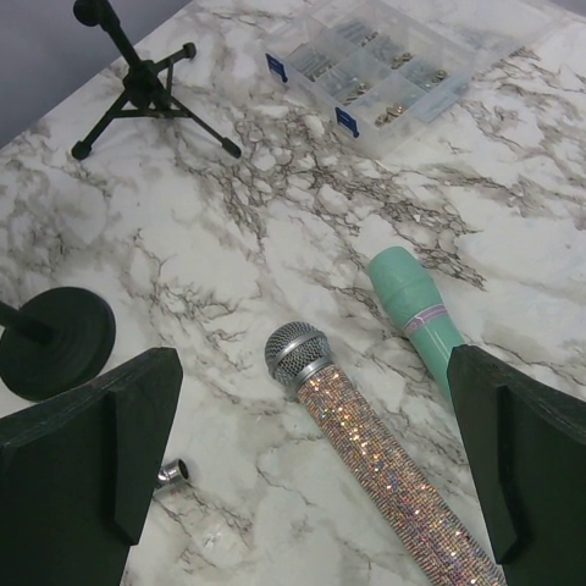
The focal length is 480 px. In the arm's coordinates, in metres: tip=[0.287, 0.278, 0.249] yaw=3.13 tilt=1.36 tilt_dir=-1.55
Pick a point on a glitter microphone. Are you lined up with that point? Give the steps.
Glitter microphone: at (369, 440)
Where the gripper would land, going straight down: (368, 461)
Gap right in the image ≈ 0.001 m
Gap up in the image ≈ 0.013 m
Image right, in the arm's axes = (cos(yaw), sin(yaw)) = (cos(3.13), sin(3.13)) = (-1.000, 0.012)
Image up, in the arm's axes = (-sin(yaw), cos(yaw)) = (-0.012, -1.000)
Move = gap right × image right + gap up × image up = 0.001 × (-1.000, 0.012) + 0.013 × (-0.012, -1.000) = (-0.001, -0.013) m
New position = tip + move = (0.287, 0.278) + (-0.001, -0.013) = (0.286, 0.265) m
Length of the move = √((-0.001)² + (-0.013)²) = 0.013 m
Lined up (within 0.02 m)? 0.013 < 0.02, so yes
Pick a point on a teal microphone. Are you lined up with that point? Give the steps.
Teal microphone: at (419, 315)
Where the gripper would land, going straight down: (368, 461)
Gap right in the image ≈ 0.043 m
Gap up in the image ≈ 0.102 m
Image right, in the arm's axes = (cos(yaw), sin(yaw)) = (cos(3.13), sin(3.13)) = (-1.000, 0.012)
Image up, in the arm's axes = (-sin(yaw), cos(yaw)) = (-0.012, -1.000)
Move = gap right × image right + gap up × image up = 0.043 × (-1.000, 0.012) + 0.102 × (-0.012, -1.000) = (-0.044, -0.101) m
New position = tip + move = (0.287, 0.278) + (-0.044, -0.101) = (0.243, 0.177) m
Length of the move = √((-0.044)² + (-0.101)²) = 0.110 m
Lined up (within 0.02 m)? 0.110 ≥ 0.02, so no
